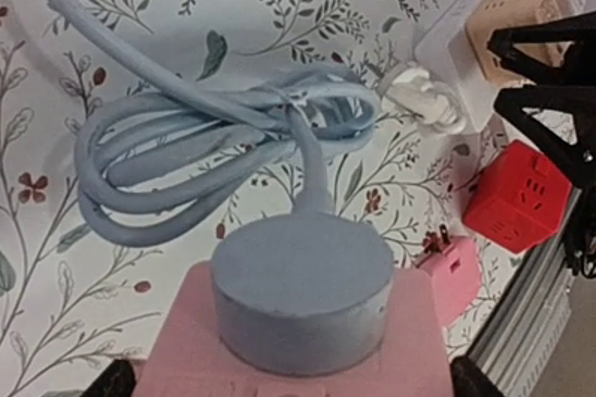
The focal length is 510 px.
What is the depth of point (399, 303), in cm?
10.4
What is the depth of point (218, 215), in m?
0.253
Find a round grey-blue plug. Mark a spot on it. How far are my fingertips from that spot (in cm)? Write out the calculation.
Where the fingertips would meet: at (288, 390), depth ~ 9.3 cm
Round grey-blue plug: at (302, 279), depth ~ 9.0 cm
Forward = object depth - fingertip depth = 9.0 - 9.3 = -0.3 cm
Right of the fingertips ~ 0.2 cm
Down from the fingertips ~ -2.5 cm
Straight-line distance = sqrt(forward**2 + right**2 + down**2) = sqrt((-0.3)**2 + 0.2**2 + (-2.5)**2) = 2.5 cm
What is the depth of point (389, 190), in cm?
33.5
